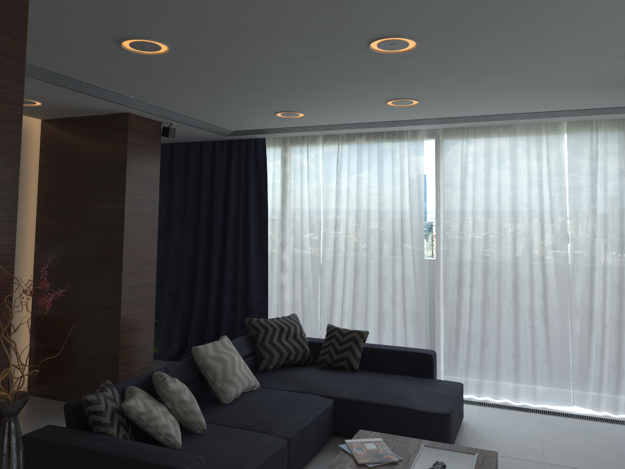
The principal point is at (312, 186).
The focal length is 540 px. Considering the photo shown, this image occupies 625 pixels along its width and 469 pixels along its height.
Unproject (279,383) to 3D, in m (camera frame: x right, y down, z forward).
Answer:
(-0.26, 1.59, 4.35)

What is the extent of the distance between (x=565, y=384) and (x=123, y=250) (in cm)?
405

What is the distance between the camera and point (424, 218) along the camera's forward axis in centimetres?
549

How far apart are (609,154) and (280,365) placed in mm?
3460

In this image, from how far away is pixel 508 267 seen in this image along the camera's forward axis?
5.05 m

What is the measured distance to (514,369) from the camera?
490 centimetres

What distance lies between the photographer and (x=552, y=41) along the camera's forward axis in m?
2.80

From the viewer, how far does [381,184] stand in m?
5.53

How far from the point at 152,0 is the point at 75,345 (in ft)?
11.6

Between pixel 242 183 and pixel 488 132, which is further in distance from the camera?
pixel 242 183

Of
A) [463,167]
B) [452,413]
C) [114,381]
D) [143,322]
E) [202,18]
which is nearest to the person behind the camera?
[202,18]

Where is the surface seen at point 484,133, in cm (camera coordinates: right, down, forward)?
(165, -51, 515)

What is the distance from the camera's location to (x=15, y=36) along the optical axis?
166 centimetres

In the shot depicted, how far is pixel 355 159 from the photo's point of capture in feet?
18.8

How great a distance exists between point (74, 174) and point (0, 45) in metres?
3.54

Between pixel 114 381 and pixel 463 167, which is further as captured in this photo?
pixel 463 167

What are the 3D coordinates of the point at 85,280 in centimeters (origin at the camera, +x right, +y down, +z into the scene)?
(-201, 83, 477)

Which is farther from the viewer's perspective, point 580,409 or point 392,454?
point 580,409

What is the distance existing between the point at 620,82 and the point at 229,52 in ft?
8.34

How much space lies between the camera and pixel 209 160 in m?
6.29

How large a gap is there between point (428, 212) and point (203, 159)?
8.67ft

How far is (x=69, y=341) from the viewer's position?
4.80 meters

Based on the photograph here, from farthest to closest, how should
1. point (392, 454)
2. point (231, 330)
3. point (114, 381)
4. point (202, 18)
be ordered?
1. point (231, 330)
2. point (114, 381)
3. point (392, 454)
4. point (202, 18)
